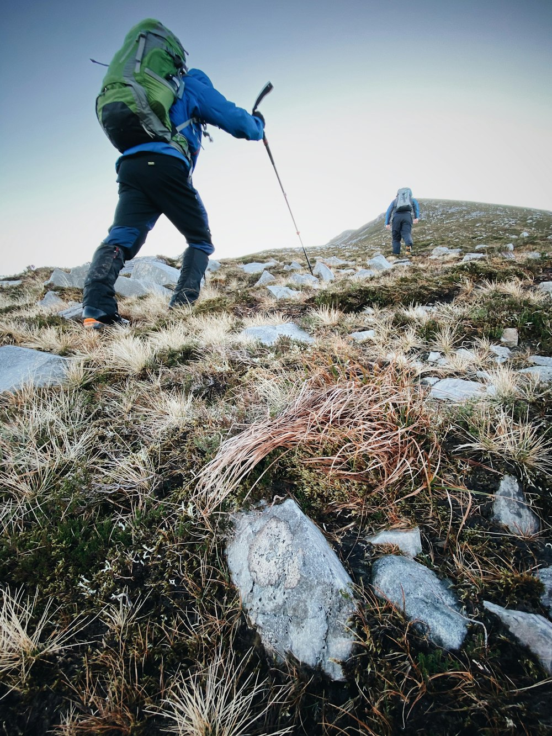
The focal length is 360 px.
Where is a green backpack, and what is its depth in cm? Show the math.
Pixel: (143, 88)
Edges: (131, 147), (156, 20)
Apparent span = √((156 − 131)² + (147 − 20)²) = 129 px
Physical span ≈ 61.3 cm
Depth = focal length × physical span ÷ apparent span = 360 × 61.3 ÷ 129 = 171.1 cm
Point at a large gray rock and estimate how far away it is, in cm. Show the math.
Pixel: (293, 586)
Edges: (255, 512), (340, 678)
Apparent span = √((340 − 255)² + (678 − 512)²) = 186 px
Physical span ≈ 41.2 cm
Depth = focal length × physical span ÷ apparent span = 360 × 41.2 ÷ 186 = 79.7 cm
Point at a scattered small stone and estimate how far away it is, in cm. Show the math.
Pixel: (421, 598)
Edges: (378, 559), (463, 639)
Apparent span = √((463 − 378)² + (639 − 559)²) = 117 px
Physical span ≈ 24.9 cm
Depth = focal length × physical span ÷ apparent span = 360 × 24.9 ÷ 117 = 76.6 cm
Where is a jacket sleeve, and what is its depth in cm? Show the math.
Pixel: (226, 112)
Edges: (195, 90), (260, 138)
Apparent span = √((260 − 195)² + (138 − 90)²) = 81 px
Physical span ≈ 43.8 cm
Depth = focal length × physical span ÷ apparent span = 360 × 43.8 ÷ 81 = 194.7 cm
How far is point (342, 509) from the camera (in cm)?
90.0
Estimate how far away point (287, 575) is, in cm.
79.3
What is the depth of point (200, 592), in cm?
80.2
